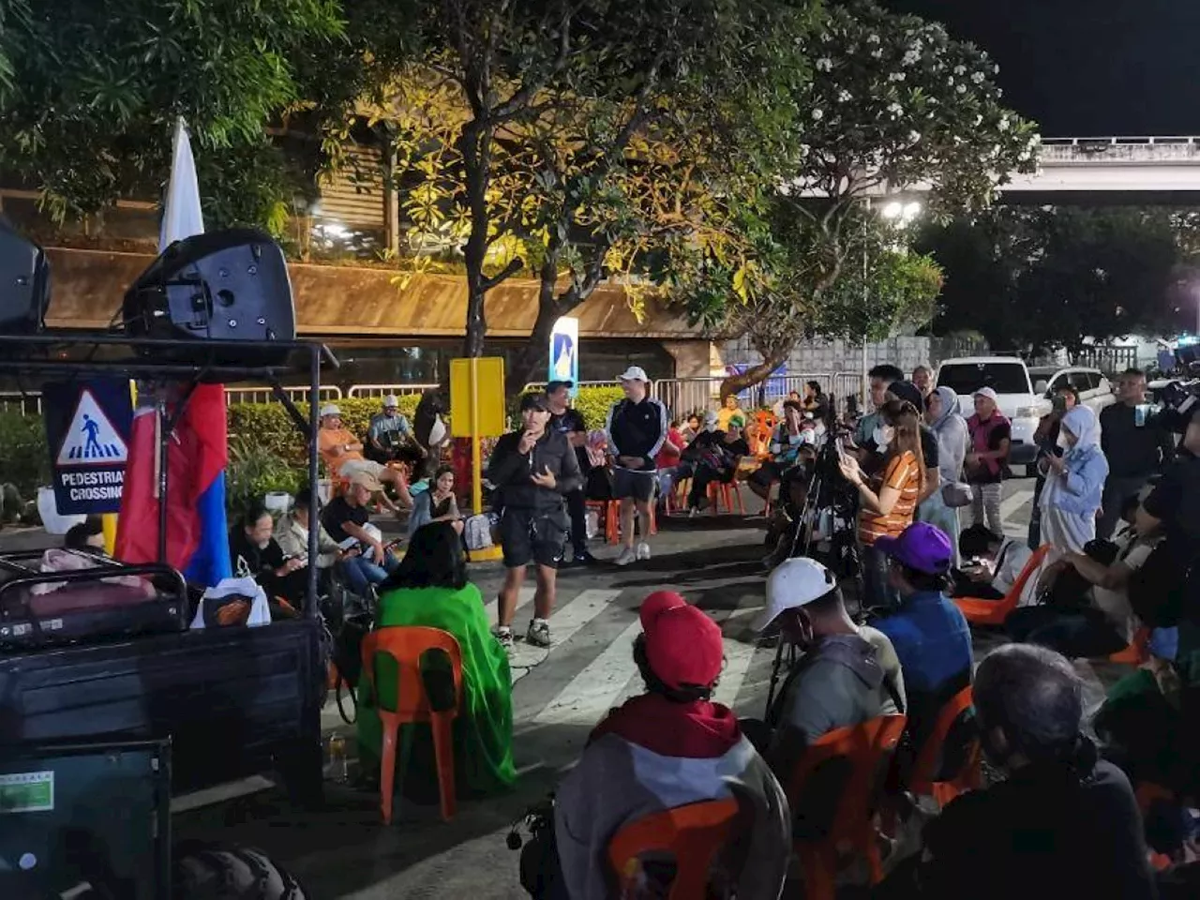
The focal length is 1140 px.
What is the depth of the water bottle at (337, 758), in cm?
565.2
